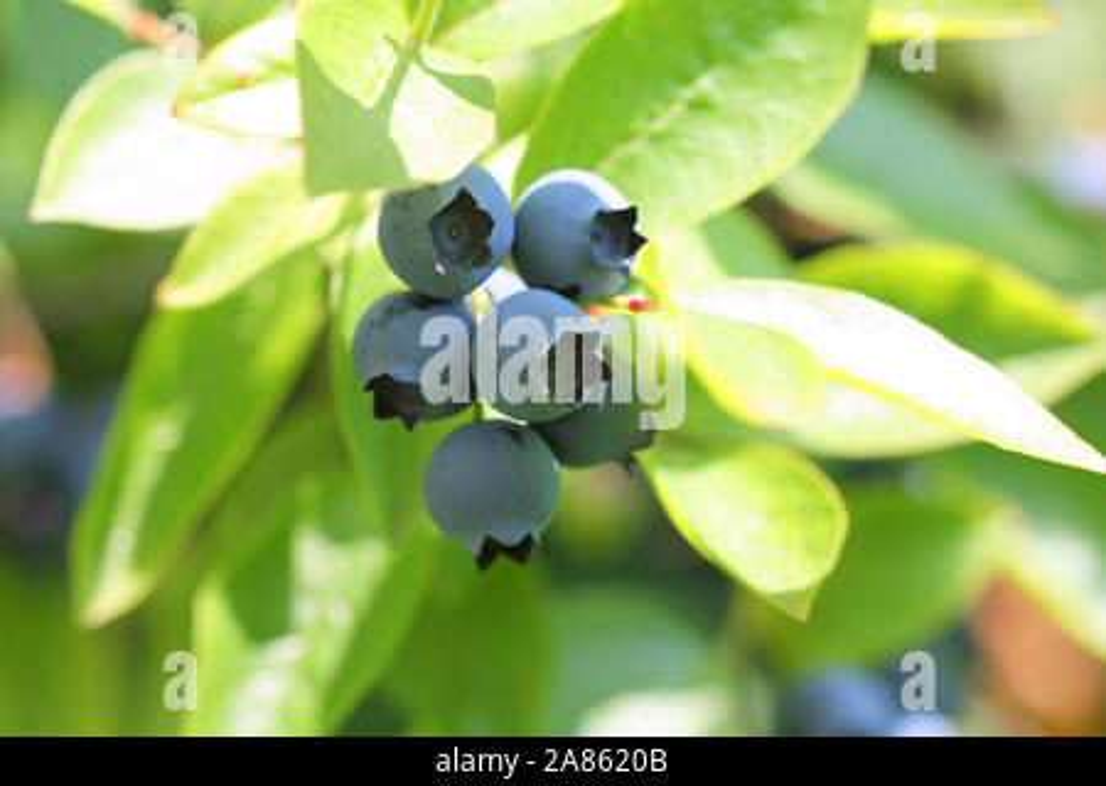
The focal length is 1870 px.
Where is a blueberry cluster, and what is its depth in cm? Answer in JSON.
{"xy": [549, 293], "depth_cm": 17.6}
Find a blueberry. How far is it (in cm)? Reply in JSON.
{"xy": [492, 490], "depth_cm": 17.8}
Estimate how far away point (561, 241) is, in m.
0.180
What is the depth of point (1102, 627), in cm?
25.8
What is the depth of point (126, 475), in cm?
23.0
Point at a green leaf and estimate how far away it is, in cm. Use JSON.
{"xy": [188, 431], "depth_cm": 22.8}
